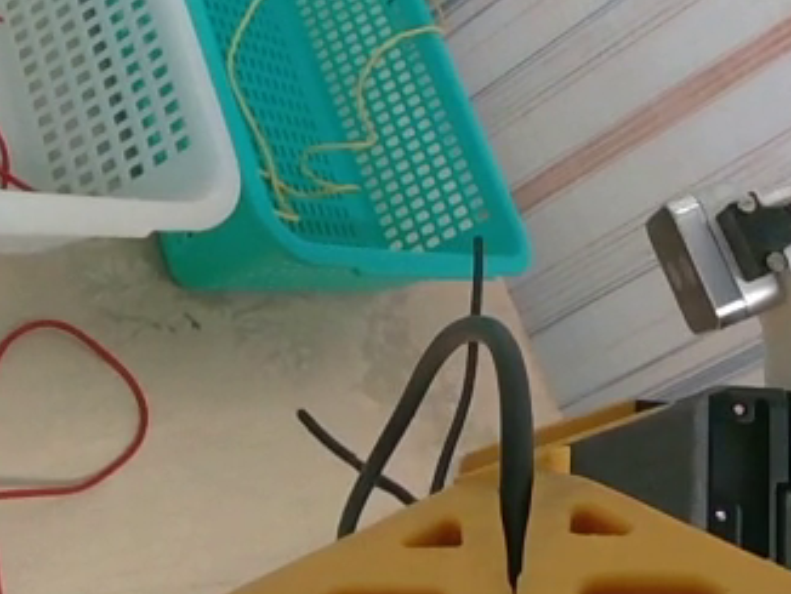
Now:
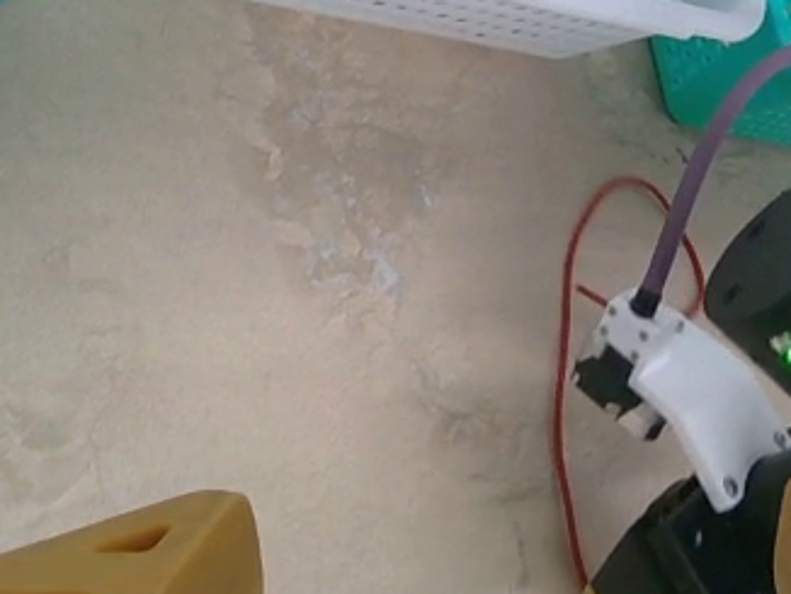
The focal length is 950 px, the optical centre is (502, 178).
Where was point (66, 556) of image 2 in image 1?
on the gripper
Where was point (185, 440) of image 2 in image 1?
out of view
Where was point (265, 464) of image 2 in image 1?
out of view
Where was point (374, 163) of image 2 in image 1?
out of view
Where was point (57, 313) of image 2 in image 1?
out of view
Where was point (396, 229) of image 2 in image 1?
out of view
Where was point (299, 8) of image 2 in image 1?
out of view
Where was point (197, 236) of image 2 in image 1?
out of view
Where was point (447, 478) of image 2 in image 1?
out of view
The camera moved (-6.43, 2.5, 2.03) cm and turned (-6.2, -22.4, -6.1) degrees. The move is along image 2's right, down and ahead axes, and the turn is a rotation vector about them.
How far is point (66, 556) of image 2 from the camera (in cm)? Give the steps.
Same point in image 1: it moves with the camera, so can't triangulate
Depth by eye ≈ 7.7 cm
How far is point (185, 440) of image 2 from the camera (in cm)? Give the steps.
Same point in image 1: out of view, so can't triangulate
Depth by eye ≈ 31.1 cm
